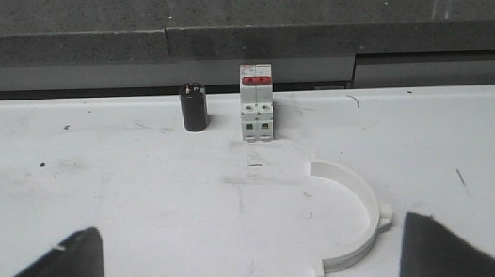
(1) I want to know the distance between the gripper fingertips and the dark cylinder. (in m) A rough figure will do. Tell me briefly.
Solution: That's about 0.41 meters.
